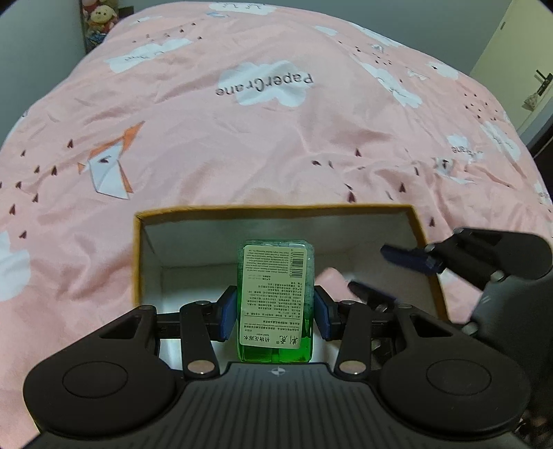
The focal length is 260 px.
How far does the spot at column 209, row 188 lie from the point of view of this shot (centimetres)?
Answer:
27 centimetres or so.
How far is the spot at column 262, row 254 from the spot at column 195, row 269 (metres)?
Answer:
Around 0.12 metres, point to point.
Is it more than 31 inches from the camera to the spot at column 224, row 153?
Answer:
No
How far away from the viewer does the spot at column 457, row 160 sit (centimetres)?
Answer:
Approximately 48 centimetres.
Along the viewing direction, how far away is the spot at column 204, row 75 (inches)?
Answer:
15 inches, roughly.
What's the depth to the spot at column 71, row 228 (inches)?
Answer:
It's roughly 8 inches from the lens.
